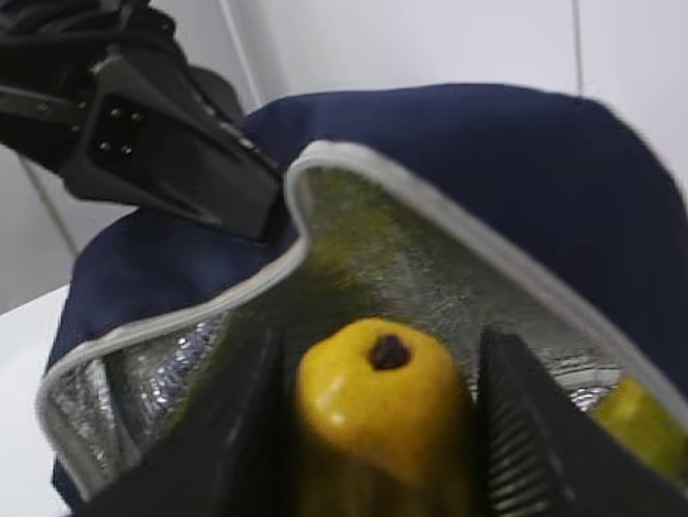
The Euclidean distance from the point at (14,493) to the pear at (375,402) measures 17.5 inches.
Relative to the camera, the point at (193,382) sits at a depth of 9.9 inches.
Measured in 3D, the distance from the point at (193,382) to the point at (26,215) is 41.1 inches.
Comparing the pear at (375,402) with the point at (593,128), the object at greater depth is the point at (593,128).
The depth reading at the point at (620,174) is 7.7 inches.
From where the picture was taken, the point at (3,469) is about 19.5 inches away.
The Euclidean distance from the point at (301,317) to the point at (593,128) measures 5.0 inches.
